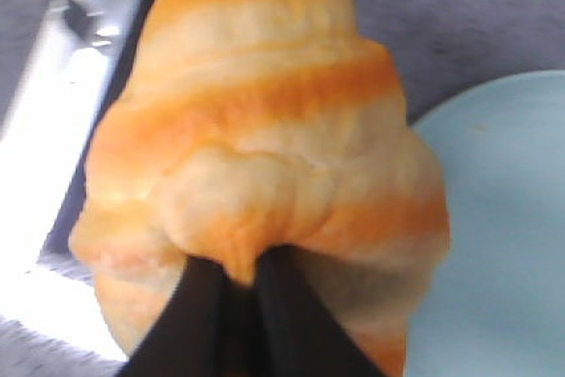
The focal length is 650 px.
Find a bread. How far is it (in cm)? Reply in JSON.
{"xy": [255, 133], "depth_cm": 12.3}
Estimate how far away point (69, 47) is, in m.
0.295
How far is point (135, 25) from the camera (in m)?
0.298
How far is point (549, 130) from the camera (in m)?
0.303
